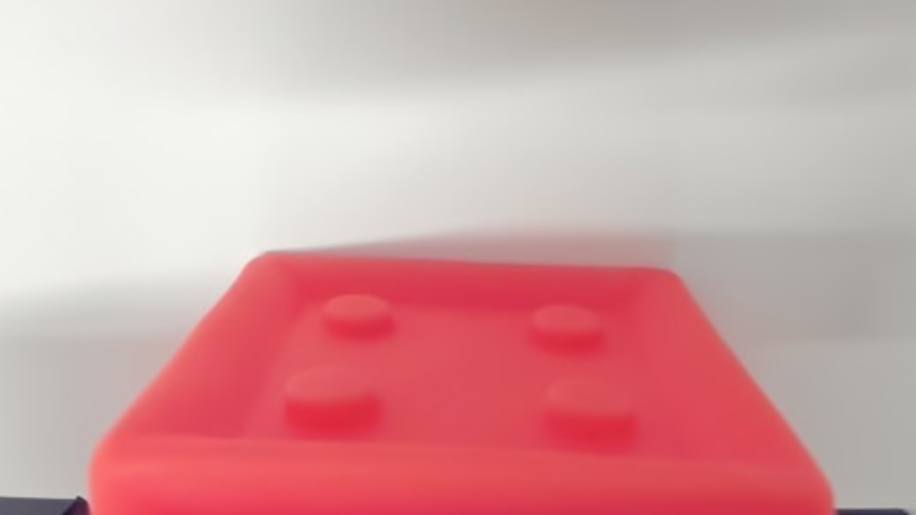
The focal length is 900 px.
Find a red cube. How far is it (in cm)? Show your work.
Position in the image: (410, 487)
Endpoints: (93, 484), (826, 484)
Span in the image = 826 − 93 = 733 px
Real span ≈ 5.5 cm
Depth = focal length × real span / span in the image = 900 × 5.5 / 733 = 6.8 cm
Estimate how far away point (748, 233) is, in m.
0.12
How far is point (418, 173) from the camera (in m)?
0.11
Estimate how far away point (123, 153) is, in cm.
11.1
